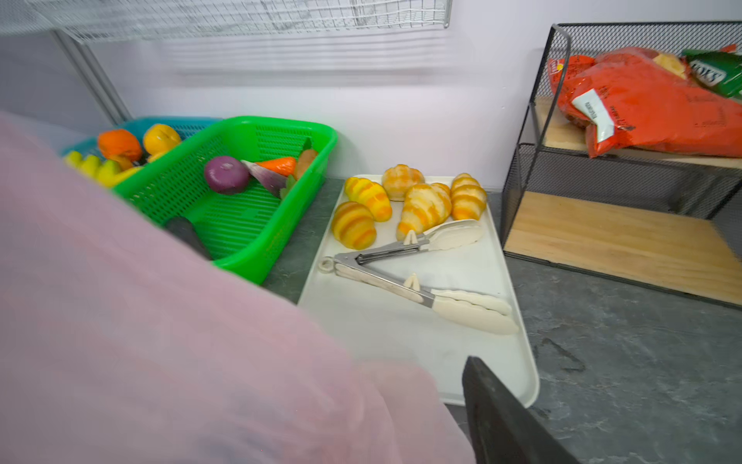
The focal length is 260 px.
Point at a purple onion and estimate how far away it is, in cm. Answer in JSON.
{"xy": [225, 173], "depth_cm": 48.4}
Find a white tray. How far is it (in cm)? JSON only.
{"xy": [382, 326], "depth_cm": 31.3}
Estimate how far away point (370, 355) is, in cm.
29.0
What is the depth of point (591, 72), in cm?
27.2
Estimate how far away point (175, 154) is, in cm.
44.9
